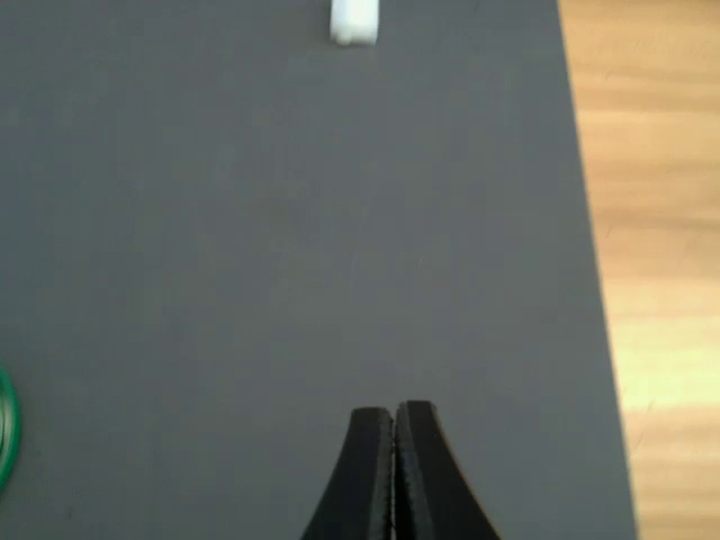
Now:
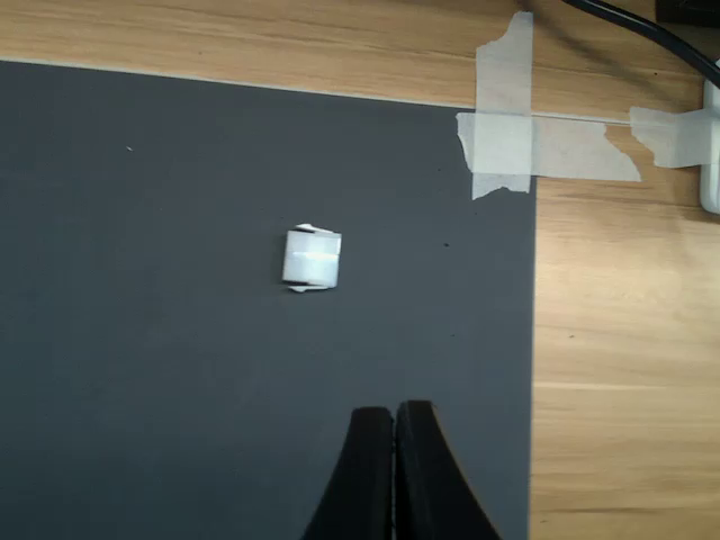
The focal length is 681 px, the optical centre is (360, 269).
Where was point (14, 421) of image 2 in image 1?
[108, 119]
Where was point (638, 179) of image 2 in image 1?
out of view
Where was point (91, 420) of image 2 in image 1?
[175, 118]
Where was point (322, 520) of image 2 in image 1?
on the gripper
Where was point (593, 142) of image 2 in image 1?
out of view
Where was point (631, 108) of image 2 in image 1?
out of view
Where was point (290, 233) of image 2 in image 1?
out of view
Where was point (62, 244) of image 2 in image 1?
out of view
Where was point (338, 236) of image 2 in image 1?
out of view
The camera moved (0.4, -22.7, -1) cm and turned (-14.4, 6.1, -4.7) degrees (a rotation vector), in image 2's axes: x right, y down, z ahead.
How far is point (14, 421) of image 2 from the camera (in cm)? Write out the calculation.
Same point in image 1: (108, 119)
Lens distortion: small
With the camera's turn undone = (108, 119) rotated by (14.4, -6.1, 4.7) degrees = (14, -116)
Shift in y = -116 - 421 = -537 px
Pixels from centre = -116 - 269 = -385 px
Depth = (focal length × move down - pixels from centre × move ahead) / shift = (681 × (-22.7) - (-385) × (-1)) / (-537) = (-15458.7 - 385) / (-537) = -15843.7 / (-537) = 29.5 cm
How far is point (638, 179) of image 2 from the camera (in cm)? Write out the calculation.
Same point in image 1: out of view, so can't triangulate
Depth ≈ 36.6 cm
